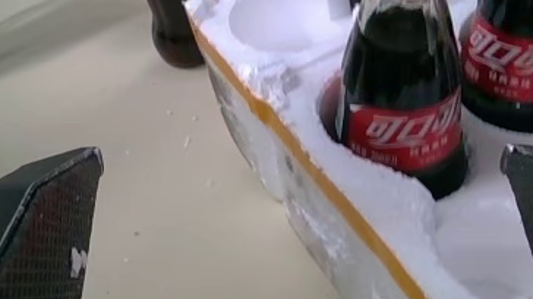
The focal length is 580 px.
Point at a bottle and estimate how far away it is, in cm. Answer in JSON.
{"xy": [397, 117], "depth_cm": 22.4}
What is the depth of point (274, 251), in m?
0.308
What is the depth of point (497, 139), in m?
0.249
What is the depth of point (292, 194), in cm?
27.8
